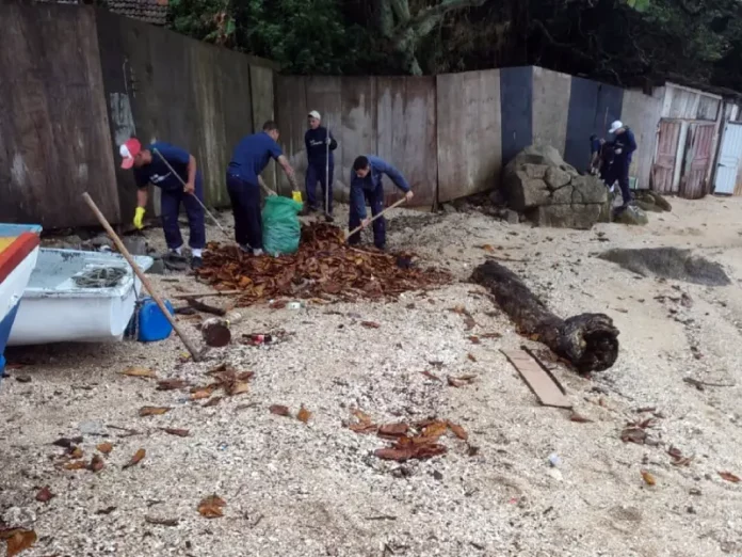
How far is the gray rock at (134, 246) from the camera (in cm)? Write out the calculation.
Edges: (124, 244), (147, 244)
Real span ≈ 26.6 cm
Span in the image = 147 − 124 = 23 px
Focal length ≈ 620 px
Depth = focal length × real span ÷ span in the image = 620 × 26.6 ÷ 23 = 717.0 cm
